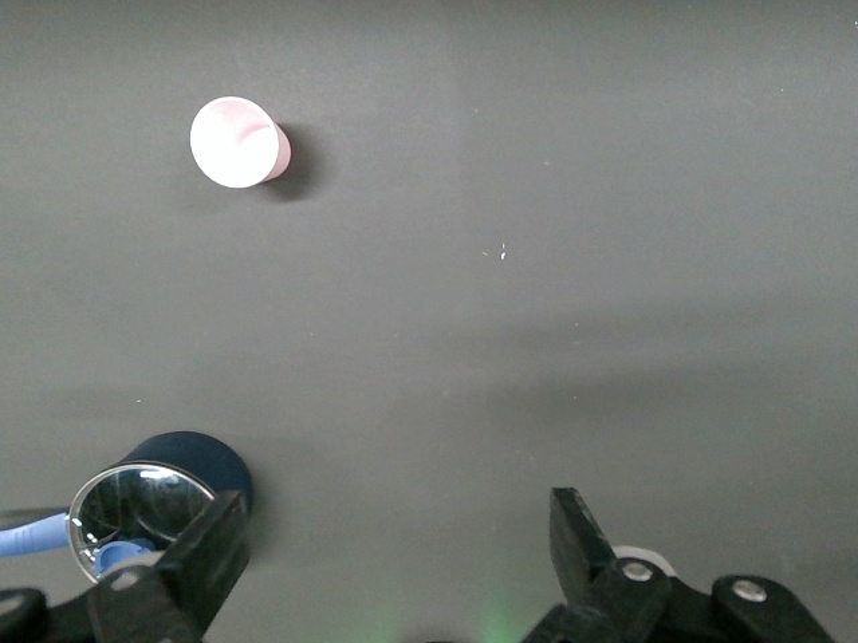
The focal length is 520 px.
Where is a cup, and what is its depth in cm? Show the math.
Location: (239, 148)
Opposite edges: (201, 109), (270, 178)
Span in the image = √((270 − 201)² + (178 − 109)²) = 98 px
Physical span ≈ 8.2 cm
Distance = focal length × physical span / span in the image = 520 × 8.2 / 98 = 43.5 cm
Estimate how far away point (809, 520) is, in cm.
63.1
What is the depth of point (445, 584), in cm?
65.4
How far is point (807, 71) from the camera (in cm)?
51.1
